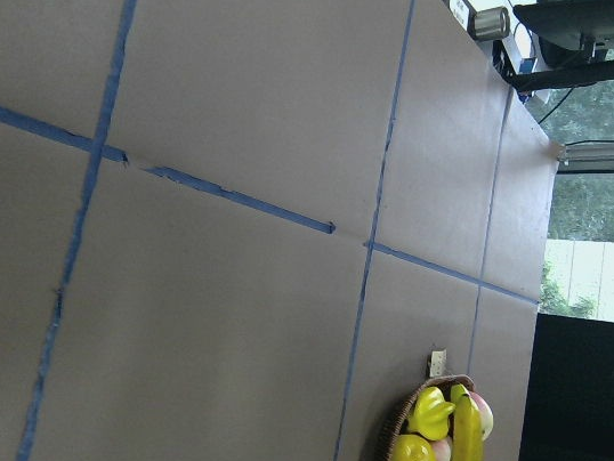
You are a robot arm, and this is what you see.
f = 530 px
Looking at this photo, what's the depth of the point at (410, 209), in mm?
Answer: 777 millimeters from the camera.
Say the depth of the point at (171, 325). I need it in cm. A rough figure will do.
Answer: About 46 centimeters from the camera.
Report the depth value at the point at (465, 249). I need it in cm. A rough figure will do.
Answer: I'd estimate 94 centimeters.
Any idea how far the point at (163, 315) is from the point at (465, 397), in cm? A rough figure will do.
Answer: Best guess: 51 centimeters.
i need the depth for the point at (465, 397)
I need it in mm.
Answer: Close to 773 millimeters.
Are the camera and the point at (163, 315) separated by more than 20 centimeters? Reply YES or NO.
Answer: YES
